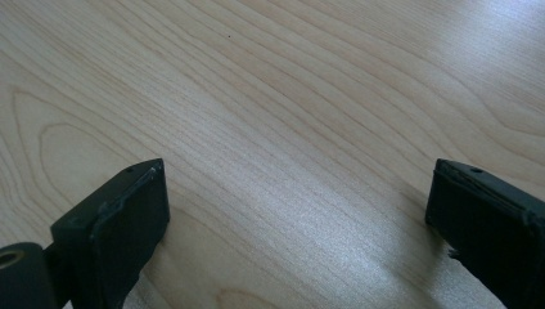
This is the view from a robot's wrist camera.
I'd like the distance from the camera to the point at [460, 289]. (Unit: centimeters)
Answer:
Around 8.8 centimeters.
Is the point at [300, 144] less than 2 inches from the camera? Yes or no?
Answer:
no
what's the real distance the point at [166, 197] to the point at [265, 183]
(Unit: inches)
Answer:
approx 1.4 inches
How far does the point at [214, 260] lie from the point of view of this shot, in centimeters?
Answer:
Maybe 9.2 centimeters.
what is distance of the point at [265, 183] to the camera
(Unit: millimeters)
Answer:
Somewhere near 105 millimeters.
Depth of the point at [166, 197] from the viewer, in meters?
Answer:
I'd say 0.085 meters.
